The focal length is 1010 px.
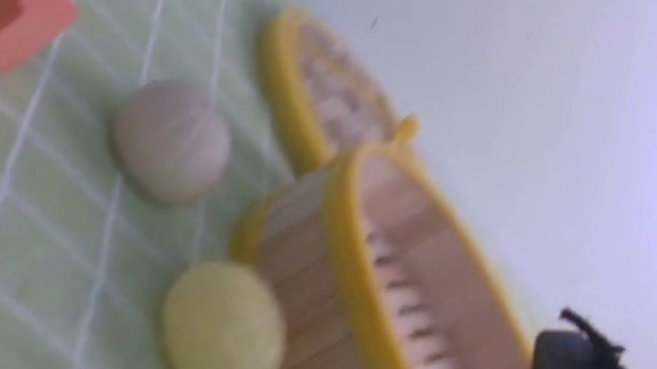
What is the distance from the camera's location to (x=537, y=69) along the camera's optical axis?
83.6 cm

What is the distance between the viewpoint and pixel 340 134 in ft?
2.038

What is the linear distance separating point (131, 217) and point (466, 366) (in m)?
0.258

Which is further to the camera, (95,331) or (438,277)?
(438,277)

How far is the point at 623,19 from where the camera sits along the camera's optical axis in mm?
813

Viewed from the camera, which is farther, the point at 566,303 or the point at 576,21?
the point at 566,303

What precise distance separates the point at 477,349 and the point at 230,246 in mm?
190

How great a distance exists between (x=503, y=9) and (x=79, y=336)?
1.820 feet

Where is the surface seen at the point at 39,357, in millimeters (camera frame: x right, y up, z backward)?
(-89, -53, -312)

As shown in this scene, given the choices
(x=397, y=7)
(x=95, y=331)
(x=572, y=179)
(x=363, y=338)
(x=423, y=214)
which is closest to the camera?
(x=95, y=331)

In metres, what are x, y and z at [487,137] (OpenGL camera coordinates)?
(0.136, 0.040, -0.871)

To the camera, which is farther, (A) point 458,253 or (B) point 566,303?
(B) point 566,303

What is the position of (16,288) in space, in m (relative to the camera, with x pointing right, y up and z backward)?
(-0.097, -0.032, -0.316)

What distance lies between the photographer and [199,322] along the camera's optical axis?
0.368 metres

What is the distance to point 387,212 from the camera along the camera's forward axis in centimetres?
56.2

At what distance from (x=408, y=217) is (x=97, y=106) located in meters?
0.213

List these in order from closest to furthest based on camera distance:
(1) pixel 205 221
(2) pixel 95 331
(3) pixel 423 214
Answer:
(2) pixel 95 331
(1) pixel 205 221
(3) pixel 423 214

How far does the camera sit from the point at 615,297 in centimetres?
98.2

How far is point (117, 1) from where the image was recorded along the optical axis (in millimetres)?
489

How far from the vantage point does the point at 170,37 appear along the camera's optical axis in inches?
20.59

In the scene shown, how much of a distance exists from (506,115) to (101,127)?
51.1cm

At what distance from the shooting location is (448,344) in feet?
1.917

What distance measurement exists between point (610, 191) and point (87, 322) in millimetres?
656
